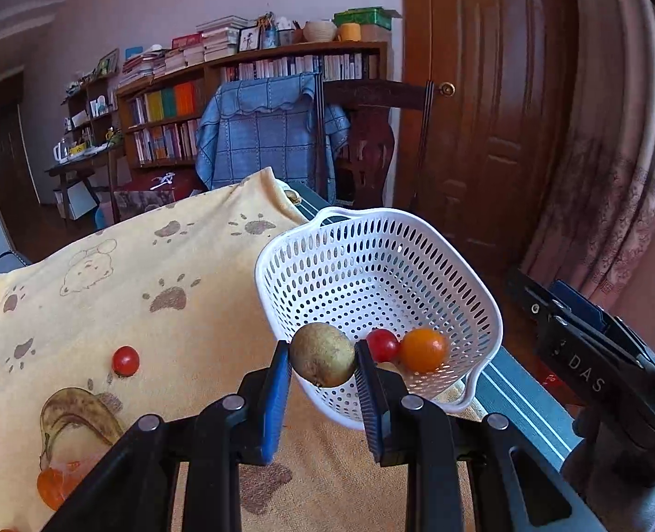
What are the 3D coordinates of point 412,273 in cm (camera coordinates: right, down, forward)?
(8.2, 0.7, 26.9)

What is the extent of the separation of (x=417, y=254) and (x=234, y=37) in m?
1.308

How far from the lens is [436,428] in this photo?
62mm

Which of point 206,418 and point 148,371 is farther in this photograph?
point 148,371

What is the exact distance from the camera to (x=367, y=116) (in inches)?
34.35

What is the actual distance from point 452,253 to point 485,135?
1.191 m

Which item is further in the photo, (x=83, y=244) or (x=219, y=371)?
(x=83, y=244)

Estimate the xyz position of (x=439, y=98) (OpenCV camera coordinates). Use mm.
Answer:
(496, -748, 1038)

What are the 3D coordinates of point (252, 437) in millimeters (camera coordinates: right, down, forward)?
(-19, 45, 63)

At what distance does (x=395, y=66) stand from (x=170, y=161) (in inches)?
51.51

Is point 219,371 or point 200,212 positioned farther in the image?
point 200,212

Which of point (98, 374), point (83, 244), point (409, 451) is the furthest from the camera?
point (83, 244)

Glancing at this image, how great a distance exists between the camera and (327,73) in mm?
980

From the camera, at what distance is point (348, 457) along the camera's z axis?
0.171 metres

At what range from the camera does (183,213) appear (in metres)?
0.422

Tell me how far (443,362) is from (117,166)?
6.910ft

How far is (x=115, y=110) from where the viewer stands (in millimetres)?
1482

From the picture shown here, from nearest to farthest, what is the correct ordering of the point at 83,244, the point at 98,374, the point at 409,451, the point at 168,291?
1. the point at 409,451
2. the point at 98,374
3. the point at 168,291
4. the point at 83,244

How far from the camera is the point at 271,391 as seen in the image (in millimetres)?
81

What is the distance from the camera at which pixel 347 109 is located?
3.012 ft

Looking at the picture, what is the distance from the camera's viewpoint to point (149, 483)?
0.040m

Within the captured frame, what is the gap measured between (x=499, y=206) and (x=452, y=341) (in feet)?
4.255

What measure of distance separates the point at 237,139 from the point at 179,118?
1.950 feet
